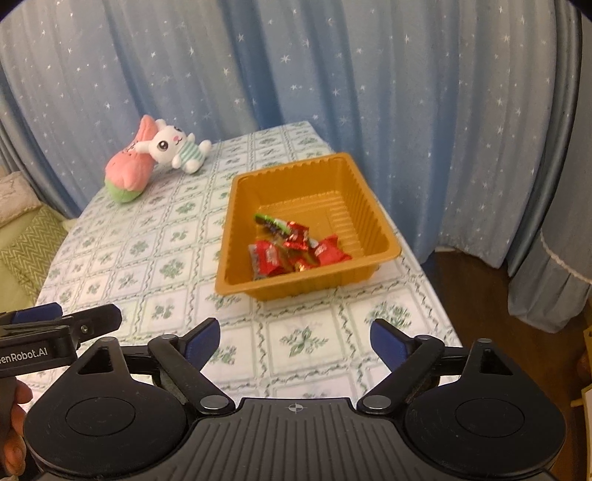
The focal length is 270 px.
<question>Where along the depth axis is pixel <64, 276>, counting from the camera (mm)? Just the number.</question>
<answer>489</answer>
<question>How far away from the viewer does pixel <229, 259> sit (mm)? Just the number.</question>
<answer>335</answer>
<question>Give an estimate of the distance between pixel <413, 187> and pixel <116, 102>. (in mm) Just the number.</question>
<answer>1176</answer>
